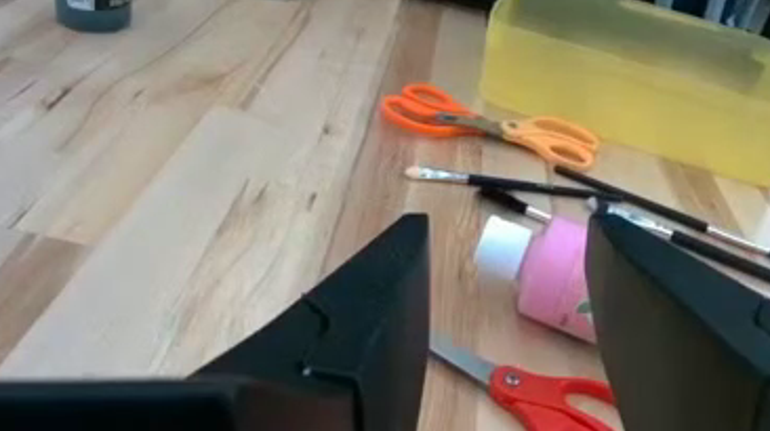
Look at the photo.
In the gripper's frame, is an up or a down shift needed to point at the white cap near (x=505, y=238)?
down
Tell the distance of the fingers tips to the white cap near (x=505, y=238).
8.7 in
